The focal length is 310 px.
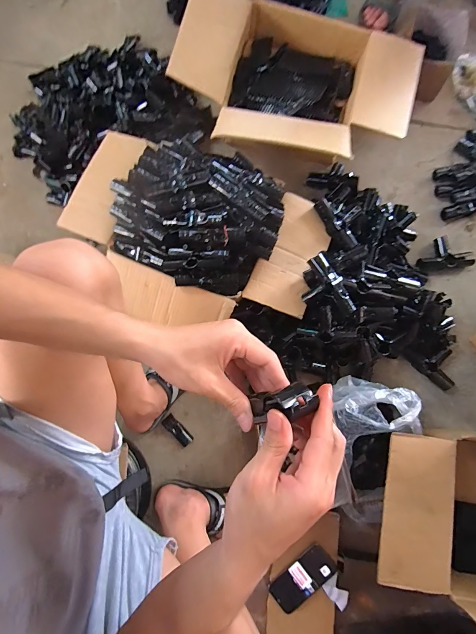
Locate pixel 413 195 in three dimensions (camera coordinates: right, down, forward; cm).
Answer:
(48.1, -33.1, 88.8)

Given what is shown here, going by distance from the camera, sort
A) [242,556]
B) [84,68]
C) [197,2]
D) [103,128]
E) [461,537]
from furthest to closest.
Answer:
[84,68] > [103,128] > [197,2] > [461,537] > [242,556]

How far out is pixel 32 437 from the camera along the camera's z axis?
423mm

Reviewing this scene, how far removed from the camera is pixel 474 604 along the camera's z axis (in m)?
0.530

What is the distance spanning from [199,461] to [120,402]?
0.253 metres

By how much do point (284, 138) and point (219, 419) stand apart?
63.8 centimetres

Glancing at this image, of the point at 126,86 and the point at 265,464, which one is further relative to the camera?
the point at 126,86

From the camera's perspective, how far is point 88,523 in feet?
1.249

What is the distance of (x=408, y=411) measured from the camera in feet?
2.047

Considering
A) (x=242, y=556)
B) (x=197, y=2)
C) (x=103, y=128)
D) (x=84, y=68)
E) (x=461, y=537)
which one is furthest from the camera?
(x=84, y=68)

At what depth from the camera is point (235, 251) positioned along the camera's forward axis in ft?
2.035

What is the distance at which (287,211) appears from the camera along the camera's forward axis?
0.690 metres

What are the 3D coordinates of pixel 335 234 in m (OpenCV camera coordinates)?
(0.214, -0.180, 0.705)

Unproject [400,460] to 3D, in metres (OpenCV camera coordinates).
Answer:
(0.298, 0.266, 0.565)

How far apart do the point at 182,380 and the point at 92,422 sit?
0.290m

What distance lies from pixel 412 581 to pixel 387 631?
0.213 meters

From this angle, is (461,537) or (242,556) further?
(461,537)

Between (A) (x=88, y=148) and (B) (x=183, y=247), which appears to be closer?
(B) (x=183, y=247)

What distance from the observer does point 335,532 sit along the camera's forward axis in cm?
67.6

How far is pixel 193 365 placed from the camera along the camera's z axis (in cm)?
28.2

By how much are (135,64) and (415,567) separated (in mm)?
1334

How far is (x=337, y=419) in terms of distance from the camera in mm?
626

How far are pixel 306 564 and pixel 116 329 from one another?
695 mm
